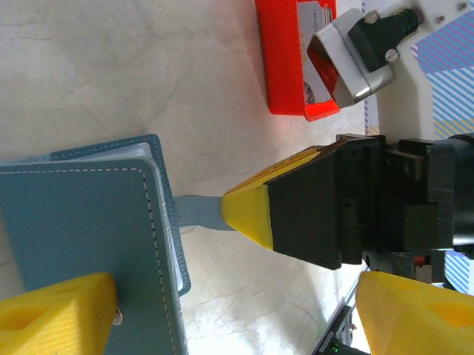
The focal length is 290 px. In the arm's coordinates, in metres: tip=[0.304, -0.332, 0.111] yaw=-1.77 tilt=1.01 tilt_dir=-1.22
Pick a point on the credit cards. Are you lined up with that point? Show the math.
Credit cards: pixel (315, 12)
Spot straight below the gripper: (91, 249)
Offset right in the image ≈ 0.176 m
Offset up in the image ≈ 0.183 m
Image right, in the arm's axes = (cos(yaw), sin(yaw)) = (cos(-1.77), sin(-1.77)) = (-0.198, -0.980)
Image up, in the arm's axes = (-sin(yaw), cos(yaw)) = (0.980, -0.198)
Move = offset right × image right + offset up × image up = 0.176 × (-0.198, -0.980) + 0.183 × (0.980, -0.198) = (0.144, -0.209) m
New position = tip + move = (0.304, -0.332) + (0.144, -0.209) = (0.448, -0.541) m
Length of the move = √(0.144² + (-0.209)²) = 0.254 m
Lined up (within 0.02 m)? 0.254 ≥ 0.02, so no
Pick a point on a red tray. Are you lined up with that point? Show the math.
Red tray: pixel (281, 59)
Spot straight below the gripper: (91, 249)
Offset right in the image ≈ 0.146 m
Offset up in the image ≈ 0.137 m
Image right, in the arm's axes = (cos(yaw), sin(yaw)) = (cos(-1.77), sin(-1.77)) = (-0.198, -0.980)
Image up, in the arm's axes = (-sin(yaw), cos(yaw)) = (0.980, -0.198)
Move = offset right × image right + offset up × image up = 0.146 × (-0.198, -0.980) + 0.137 × (0.980, -0.198) = (0.105, -0.170) m
New position = tip + move = (0.304, -0.332) + (0.105, -0.170) = (0.409, -0.502) m
Length of the move = √(0.105² + (-0.170)²) = 0.200 m
Lined up (within 0.02 m)? 0.200 ≥ 0.02, so no
